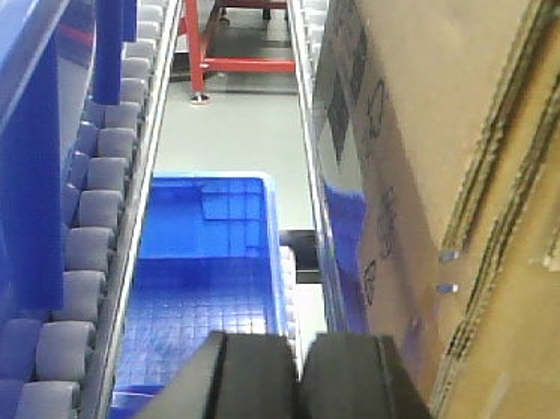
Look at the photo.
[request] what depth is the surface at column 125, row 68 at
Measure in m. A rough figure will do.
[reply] 0.57 m.
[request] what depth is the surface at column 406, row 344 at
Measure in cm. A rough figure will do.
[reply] 25 cm.
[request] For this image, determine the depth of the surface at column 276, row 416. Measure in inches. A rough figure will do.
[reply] 4 in.
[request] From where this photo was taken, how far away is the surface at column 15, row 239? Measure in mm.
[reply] 283 mm.
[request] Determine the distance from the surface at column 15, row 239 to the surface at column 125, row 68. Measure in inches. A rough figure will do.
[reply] 12 in.
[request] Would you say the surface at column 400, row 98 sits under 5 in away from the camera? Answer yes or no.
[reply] No.
